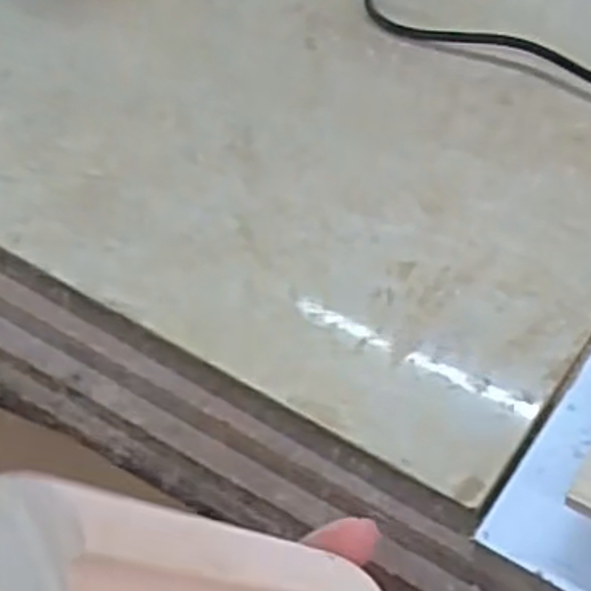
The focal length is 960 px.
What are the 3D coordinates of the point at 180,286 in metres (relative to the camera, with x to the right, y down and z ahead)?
(-0.061, -0.005, 0.521)

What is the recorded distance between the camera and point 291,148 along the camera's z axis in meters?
0.58

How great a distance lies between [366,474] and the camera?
17.75 inches

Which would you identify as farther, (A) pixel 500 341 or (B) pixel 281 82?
(B) pixel 281 82

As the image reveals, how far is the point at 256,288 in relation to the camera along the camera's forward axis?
20.23 inches

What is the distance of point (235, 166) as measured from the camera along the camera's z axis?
573 mm

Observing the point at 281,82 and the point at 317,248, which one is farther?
the point at 281,82

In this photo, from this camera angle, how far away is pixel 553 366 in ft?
1.50

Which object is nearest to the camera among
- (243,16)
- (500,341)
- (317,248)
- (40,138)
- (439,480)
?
(439,480)

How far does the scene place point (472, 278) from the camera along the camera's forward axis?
499 millimetres

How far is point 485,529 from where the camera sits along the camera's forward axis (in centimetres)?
41.6

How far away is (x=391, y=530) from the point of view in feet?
1.43

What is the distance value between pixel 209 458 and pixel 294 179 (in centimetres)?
17.3

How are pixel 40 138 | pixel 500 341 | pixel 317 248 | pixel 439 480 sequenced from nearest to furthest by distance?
pixel 439 480 → pixel 500 341 → pixel 317 248 → pixel 40 138

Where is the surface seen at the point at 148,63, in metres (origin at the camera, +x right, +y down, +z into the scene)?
(-0.096, -0.152, 0.644)

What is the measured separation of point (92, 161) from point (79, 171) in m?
0.01

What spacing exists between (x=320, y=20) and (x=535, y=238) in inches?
9.58

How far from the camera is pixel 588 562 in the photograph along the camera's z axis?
402 mm

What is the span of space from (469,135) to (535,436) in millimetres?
201

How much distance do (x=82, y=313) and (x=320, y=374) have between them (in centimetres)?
14.1

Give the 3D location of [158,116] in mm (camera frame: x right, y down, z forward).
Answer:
(-85, -112, 613)

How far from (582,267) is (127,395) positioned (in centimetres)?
24.6

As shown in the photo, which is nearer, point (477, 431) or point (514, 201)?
point (477, 431)
